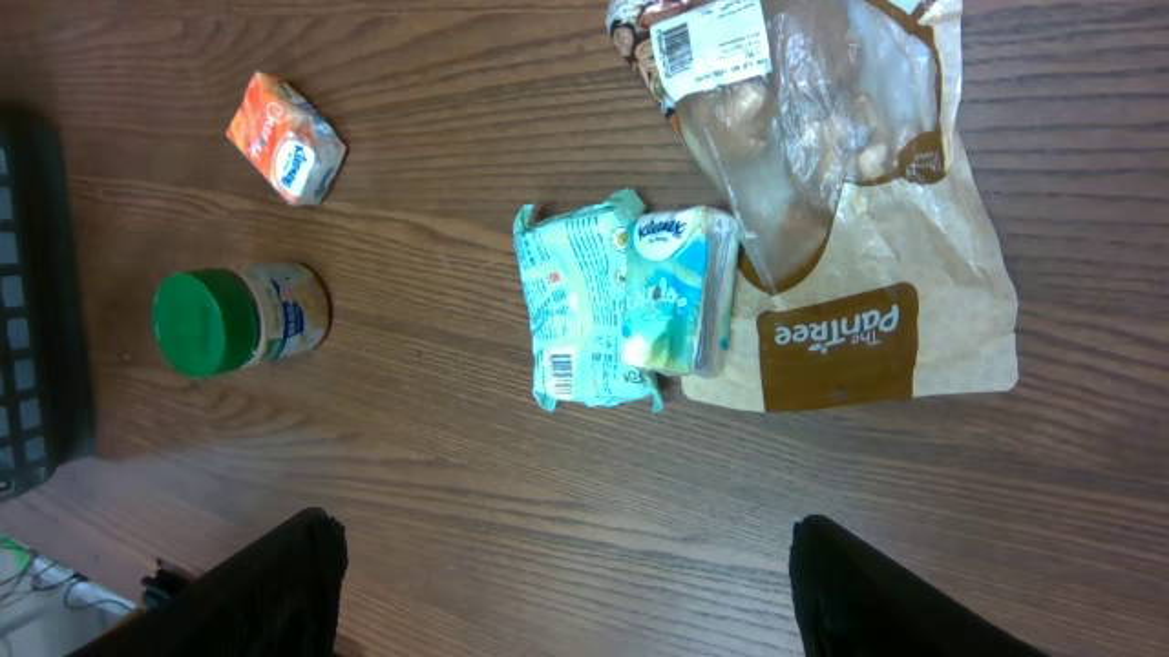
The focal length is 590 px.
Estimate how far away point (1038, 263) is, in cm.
25.7
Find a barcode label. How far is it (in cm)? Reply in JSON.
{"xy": [561, 358], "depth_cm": 33.4}
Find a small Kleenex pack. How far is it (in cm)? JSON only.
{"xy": [684, 249], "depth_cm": 26.0}
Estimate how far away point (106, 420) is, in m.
0.564
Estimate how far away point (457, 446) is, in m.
0.400
